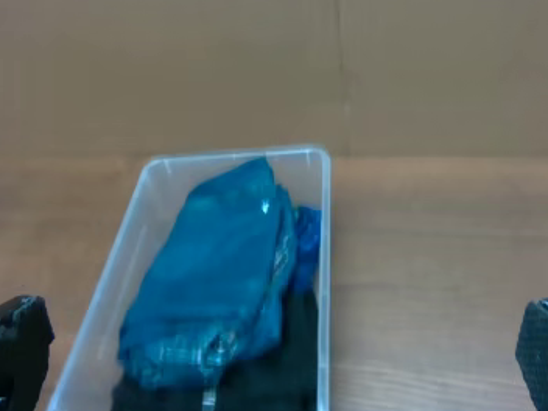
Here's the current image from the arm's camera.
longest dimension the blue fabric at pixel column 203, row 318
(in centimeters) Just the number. 29.1
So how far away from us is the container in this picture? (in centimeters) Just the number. 77.3
